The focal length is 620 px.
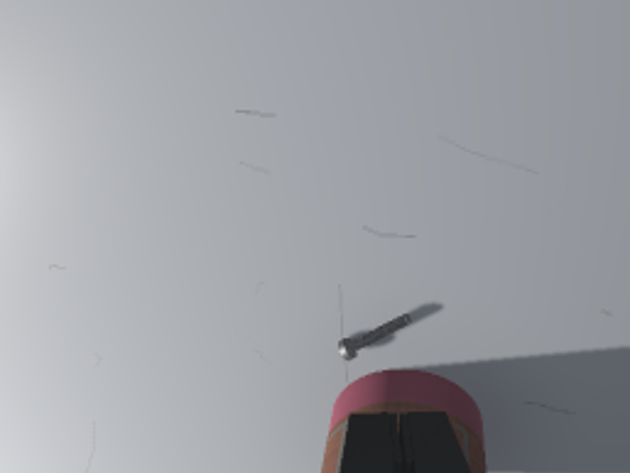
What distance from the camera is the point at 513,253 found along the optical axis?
18.8cm

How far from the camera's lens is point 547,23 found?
0.15 m

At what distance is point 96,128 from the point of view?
0.19m

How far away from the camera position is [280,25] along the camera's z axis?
0.535 feet

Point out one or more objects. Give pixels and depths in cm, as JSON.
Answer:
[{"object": "bolt", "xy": [371, 336], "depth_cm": 21.0}]

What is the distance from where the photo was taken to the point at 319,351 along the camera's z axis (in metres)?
0.22
